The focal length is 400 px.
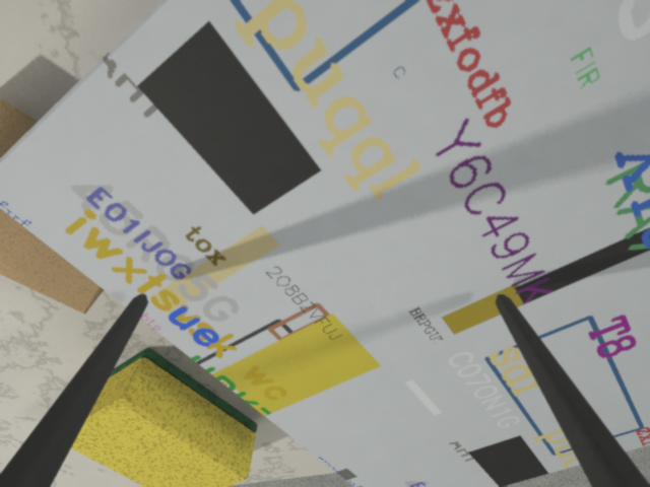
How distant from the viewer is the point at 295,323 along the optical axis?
0.370 feet

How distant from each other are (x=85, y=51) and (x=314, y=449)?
0.548 ft

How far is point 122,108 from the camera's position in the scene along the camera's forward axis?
8.1cm

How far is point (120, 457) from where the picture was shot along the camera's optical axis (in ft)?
0.738

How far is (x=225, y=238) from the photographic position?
0.098 m

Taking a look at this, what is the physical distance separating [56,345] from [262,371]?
0.170 m

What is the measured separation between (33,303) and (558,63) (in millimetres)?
249

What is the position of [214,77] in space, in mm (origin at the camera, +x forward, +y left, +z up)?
(78, 21, 32)

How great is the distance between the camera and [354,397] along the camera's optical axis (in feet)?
0.427

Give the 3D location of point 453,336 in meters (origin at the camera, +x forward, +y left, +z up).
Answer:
(0.114, -0.037, -0.027)

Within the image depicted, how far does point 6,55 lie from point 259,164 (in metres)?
0.127

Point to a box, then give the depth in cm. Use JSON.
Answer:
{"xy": [372, 216], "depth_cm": 9.4}

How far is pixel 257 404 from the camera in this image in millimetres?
133

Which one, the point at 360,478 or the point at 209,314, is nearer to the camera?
the point at 209,314

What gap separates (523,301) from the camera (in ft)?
0.350

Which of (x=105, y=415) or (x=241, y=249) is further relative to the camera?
(x=105, y=415)

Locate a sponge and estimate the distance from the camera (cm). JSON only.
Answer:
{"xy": [167, 428], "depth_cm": 21.0}

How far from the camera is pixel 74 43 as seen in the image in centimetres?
14.3

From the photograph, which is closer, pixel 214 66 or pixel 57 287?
pixel 214 66
